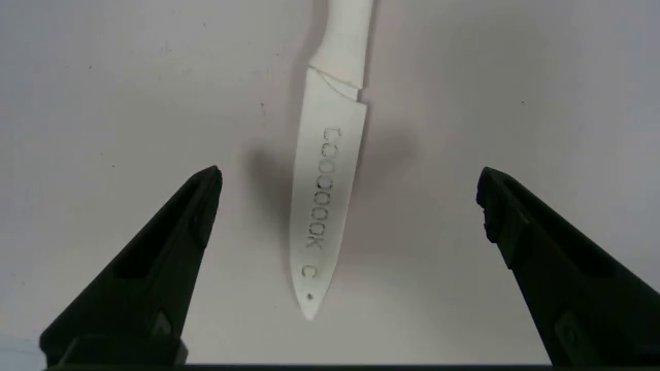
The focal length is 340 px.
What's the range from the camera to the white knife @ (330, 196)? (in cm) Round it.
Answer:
around 15 cm
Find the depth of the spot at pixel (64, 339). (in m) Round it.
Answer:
around 0.06 m
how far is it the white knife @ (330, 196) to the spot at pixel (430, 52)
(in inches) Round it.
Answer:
around 3 in
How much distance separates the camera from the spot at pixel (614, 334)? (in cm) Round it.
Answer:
around 6 cm
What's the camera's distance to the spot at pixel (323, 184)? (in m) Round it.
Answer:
around 0.15 m
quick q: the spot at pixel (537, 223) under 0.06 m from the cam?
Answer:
nope
